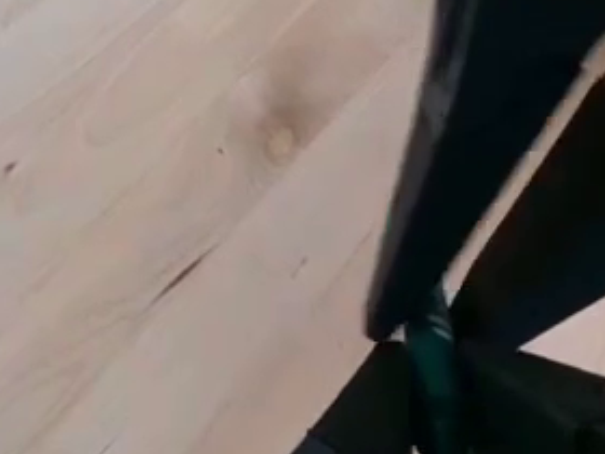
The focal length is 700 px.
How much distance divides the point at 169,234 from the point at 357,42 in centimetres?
13.6

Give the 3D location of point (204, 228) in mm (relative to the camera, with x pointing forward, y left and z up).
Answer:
(319, 43, -1)

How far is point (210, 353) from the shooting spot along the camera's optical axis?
0.301 metres

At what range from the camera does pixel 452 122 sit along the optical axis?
8.4 cm

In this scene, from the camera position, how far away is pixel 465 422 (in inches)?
3.70

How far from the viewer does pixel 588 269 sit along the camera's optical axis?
9.5 cm

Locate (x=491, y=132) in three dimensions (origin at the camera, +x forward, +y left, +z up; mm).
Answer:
(84, -23, 12)

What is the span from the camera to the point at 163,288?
1.013ft

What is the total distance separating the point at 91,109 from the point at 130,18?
0.051 meters

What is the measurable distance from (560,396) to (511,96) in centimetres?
3.5

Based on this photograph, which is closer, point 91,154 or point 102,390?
point 102,390

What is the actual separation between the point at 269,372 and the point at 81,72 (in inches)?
6.45

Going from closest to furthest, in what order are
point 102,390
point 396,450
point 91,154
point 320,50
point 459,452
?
1. point 396,450
2. point 459,452
3. point 102,390
4. point 91,154
5. point 320,50

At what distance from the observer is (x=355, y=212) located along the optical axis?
12.88 inches

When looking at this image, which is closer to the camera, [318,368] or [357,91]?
[318,368]

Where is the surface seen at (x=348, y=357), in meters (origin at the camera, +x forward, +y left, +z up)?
(0.306, -0.021, -0.058)

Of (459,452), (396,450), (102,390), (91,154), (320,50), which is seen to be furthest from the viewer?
(320,50)

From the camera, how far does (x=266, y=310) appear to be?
309mm

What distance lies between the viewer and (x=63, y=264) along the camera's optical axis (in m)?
0.308

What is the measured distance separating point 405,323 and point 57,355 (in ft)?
0.749

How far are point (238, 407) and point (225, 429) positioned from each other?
10mm

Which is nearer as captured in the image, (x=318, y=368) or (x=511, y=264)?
(x=511, y=264)

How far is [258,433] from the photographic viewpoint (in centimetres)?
29.2
